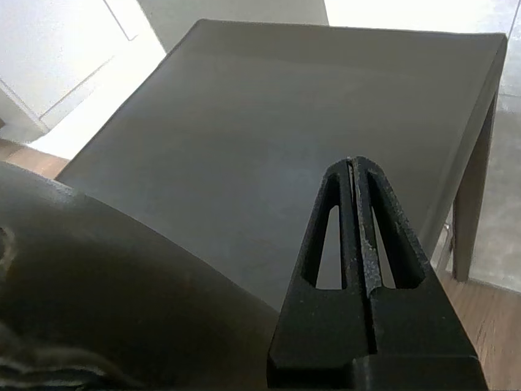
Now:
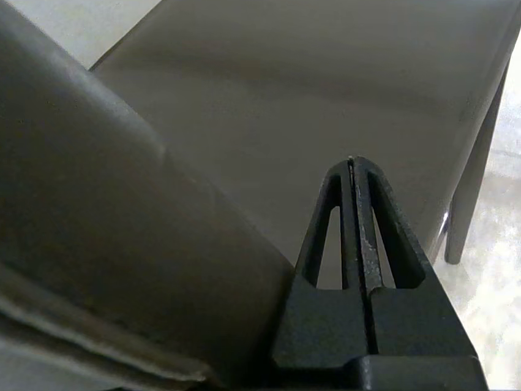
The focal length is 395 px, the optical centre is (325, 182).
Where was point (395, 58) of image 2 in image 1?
out of view
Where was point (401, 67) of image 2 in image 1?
out of view
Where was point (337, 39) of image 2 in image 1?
out of view
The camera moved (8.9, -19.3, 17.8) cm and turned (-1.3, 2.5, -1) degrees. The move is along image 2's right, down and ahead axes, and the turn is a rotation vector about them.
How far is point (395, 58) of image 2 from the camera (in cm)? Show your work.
In image 1: out of view, so can't triangulate
Depth ≈ 31.0 cm
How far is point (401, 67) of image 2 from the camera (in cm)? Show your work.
In image 1: out of view, so can't triangulate
Depth ≈ 30.2 cm
